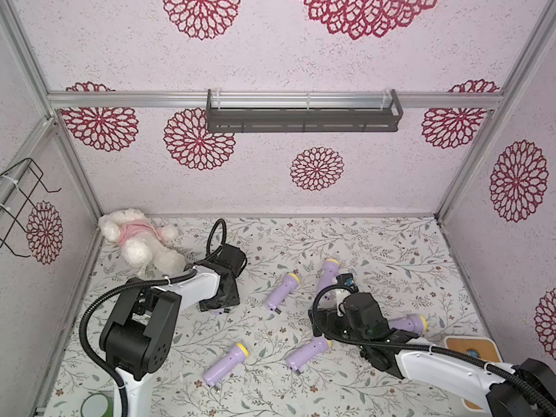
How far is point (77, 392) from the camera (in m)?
0.87
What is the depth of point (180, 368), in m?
0.90
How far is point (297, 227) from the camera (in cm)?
120.7
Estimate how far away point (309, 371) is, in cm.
89.5
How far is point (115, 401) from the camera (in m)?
0.60
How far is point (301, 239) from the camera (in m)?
1.17
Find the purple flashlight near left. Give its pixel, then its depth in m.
(239, 353), 0.889 m
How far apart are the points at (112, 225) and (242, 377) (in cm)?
54.7
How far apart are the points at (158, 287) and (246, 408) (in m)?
0.42
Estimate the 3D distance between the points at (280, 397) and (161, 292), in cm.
44.7
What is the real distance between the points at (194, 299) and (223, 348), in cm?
32.4
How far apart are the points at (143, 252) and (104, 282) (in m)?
0.23
